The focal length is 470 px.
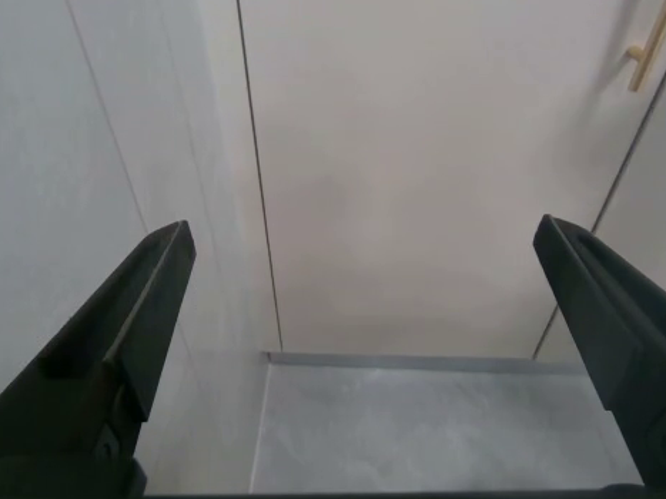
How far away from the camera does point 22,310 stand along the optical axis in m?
0.185

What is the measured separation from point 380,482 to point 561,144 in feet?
1.735

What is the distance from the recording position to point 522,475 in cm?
69.6

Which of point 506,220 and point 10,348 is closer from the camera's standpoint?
point 10,348

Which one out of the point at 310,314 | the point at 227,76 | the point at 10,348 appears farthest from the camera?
the point at 310,314

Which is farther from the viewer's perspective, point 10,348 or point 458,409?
point 458,409

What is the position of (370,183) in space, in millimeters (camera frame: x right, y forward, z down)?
(44, 541, -77)

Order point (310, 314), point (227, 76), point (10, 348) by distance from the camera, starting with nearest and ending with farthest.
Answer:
point (10, 348) → point (227, 76) → point (310, 314)

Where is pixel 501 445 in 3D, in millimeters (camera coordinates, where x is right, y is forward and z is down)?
(270, 730, 314)

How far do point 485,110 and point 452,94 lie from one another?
0.040 m

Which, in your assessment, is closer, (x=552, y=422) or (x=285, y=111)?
(x=285, y=111)

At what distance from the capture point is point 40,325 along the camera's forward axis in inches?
7.73

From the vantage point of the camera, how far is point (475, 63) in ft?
1.469

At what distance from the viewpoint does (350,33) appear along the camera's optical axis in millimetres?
435

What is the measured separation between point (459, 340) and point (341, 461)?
0.860 feet

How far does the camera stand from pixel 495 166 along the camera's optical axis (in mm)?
521

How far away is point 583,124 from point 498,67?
0.388 feet

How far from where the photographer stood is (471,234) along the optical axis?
0.586 metres

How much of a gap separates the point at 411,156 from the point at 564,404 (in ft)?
1.812

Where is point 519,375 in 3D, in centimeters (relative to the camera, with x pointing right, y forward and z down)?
(33.3, 81.5, 22.5)

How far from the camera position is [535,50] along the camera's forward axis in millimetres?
438

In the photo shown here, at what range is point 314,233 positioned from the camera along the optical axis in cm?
59.4

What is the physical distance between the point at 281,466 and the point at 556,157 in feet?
1.875
